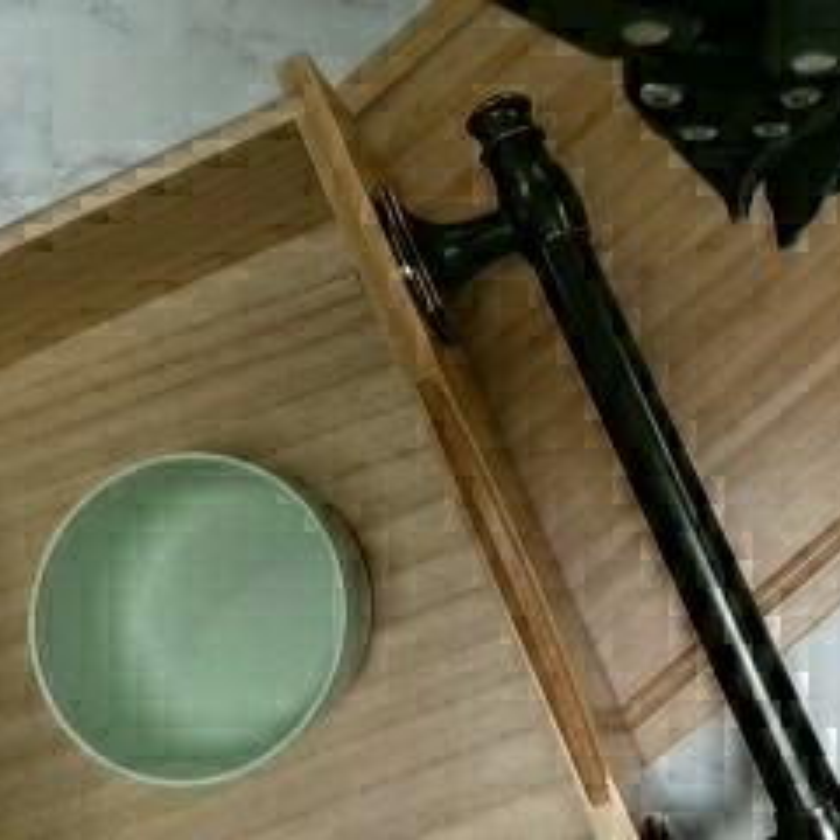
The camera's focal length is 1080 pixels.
**What's the actual width across the round pale-green bowl in m? Leave out the unit.**
0.118

**Which of the round pale-green bowl and the long black bar handle is at the front, depth-wise?**
long black bar handle

